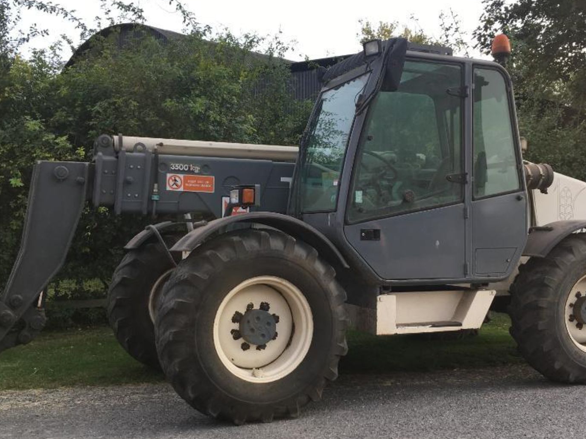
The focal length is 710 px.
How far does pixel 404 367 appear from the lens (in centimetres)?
699

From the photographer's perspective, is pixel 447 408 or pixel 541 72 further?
pixel 541 72

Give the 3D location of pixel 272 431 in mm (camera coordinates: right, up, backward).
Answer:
(-129, -1373, -4536)

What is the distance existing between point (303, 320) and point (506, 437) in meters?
1.57

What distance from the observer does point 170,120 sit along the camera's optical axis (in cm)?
971

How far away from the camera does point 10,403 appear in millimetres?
5622

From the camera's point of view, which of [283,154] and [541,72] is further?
[541,72]

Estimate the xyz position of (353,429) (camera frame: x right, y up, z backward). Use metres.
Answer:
(0.39, -1.37, -4.57)

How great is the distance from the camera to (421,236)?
5.51 m

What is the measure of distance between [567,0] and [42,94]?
10.6m

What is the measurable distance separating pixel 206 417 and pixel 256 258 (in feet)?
3.98

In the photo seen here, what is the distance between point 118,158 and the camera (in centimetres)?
593

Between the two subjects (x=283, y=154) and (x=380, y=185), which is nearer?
(x=380, y=185)

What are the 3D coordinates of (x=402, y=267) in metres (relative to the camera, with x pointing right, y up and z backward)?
(0.85, -0.37, -5.47)

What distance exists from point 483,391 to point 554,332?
0.76 metres

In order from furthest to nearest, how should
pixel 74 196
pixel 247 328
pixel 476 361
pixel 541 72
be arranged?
pixel 541 72 → pixel 476 361 → pixel 74 196 → pixel 247 328

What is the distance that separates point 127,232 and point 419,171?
16.6 feet

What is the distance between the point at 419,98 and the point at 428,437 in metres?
2.66

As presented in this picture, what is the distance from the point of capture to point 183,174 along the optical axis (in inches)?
241

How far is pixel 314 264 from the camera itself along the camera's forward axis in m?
5.02

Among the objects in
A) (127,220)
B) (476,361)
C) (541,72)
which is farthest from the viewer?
(541,72)

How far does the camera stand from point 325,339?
16.3 ft

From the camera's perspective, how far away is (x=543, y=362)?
5732mm
